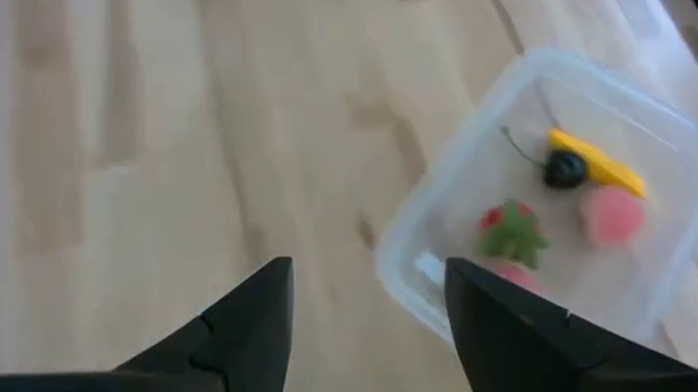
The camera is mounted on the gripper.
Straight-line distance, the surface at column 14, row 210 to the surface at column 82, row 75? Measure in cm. I get 10.4 centimetres.
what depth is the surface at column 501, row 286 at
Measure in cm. Maybe 8.9 centimetres.
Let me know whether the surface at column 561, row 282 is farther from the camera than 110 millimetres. yes
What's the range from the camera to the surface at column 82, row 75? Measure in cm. Looks like 31.4 centimetres.
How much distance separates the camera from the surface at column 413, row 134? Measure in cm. Its depth is about 29.6 centimetres.
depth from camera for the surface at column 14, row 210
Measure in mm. Maybe 279 millimetres.
